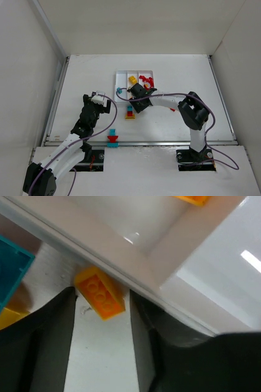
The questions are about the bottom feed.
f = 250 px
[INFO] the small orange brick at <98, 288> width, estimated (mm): 17
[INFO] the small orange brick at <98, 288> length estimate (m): 0.032
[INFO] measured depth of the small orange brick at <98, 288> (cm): 13.4
